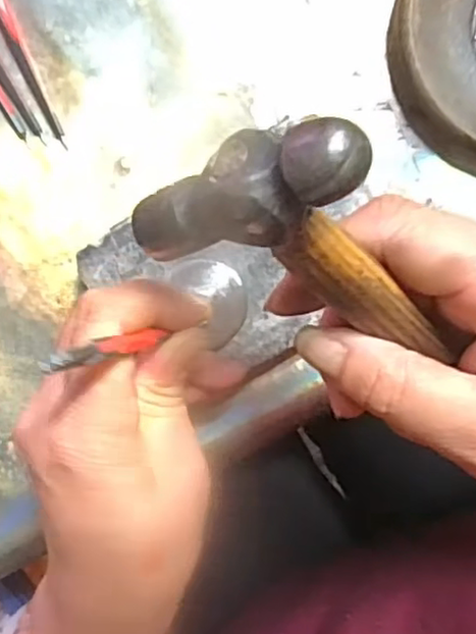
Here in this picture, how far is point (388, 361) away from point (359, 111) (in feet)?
0.51

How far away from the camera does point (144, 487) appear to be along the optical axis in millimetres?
203

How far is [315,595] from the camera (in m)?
0.35

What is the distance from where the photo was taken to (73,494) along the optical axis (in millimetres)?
193

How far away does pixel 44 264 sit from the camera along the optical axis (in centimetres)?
31.2

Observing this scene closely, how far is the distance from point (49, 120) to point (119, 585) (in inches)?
8.29

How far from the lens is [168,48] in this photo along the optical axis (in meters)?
0.31

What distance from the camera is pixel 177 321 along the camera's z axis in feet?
0.70

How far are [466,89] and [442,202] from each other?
0.05 m

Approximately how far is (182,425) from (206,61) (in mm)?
171

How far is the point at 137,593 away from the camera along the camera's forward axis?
0.21 meters

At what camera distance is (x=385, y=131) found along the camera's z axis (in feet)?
1.01

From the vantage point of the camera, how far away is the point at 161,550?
209mm

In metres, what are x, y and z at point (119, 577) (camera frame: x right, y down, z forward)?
(-0.038, 0.083, 0.204)

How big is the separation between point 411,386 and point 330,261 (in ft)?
0.14

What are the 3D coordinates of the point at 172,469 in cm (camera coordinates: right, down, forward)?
(-2.2, 5.0, 21.4)

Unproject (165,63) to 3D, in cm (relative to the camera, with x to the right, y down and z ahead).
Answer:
(-3.4, -11.3, 30.6)
